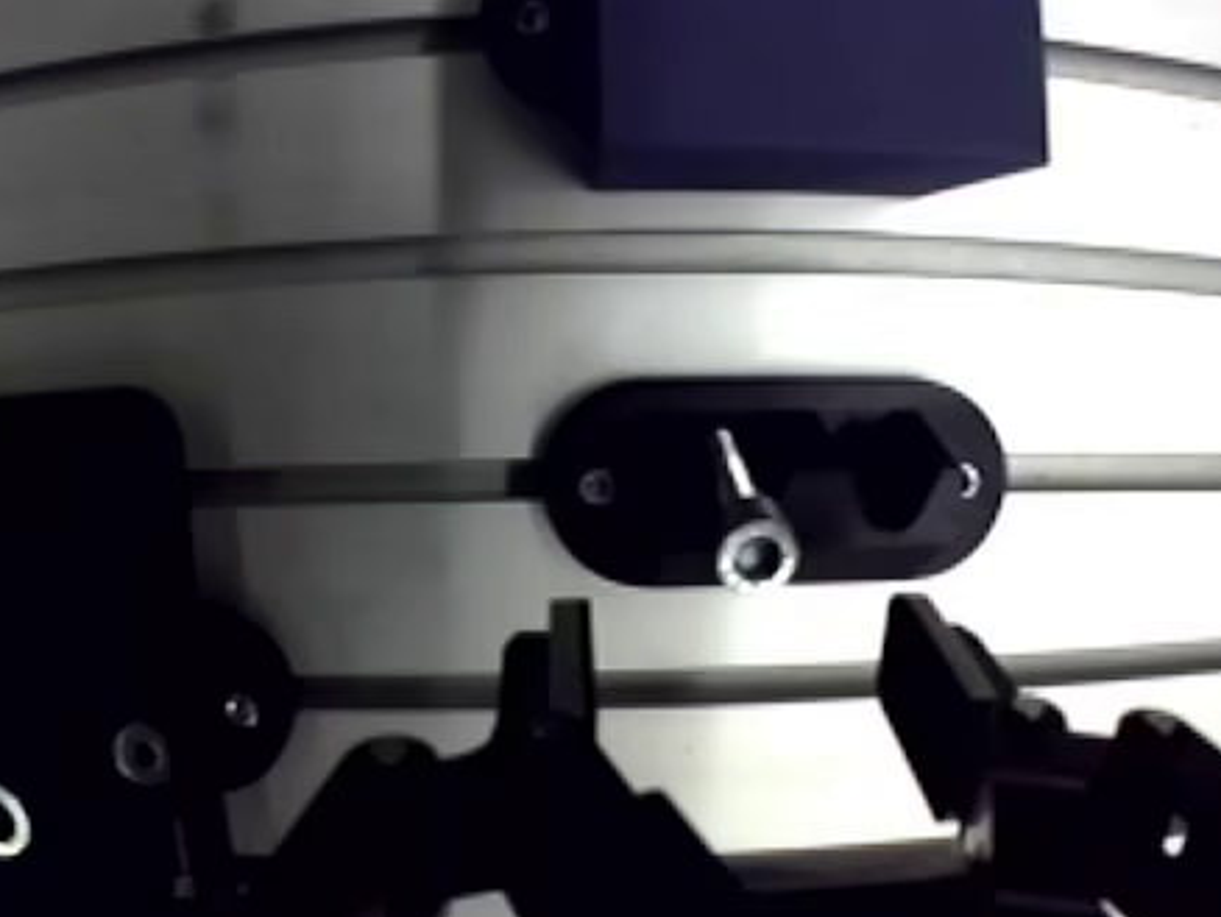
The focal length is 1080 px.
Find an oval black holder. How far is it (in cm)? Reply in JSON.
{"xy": [634, 514], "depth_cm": 22.6}
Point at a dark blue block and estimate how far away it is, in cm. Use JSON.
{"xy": [815, 85], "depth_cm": 15.3}
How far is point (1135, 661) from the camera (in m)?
0.253
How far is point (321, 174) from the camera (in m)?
0.222
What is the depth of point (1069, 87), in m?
0.215
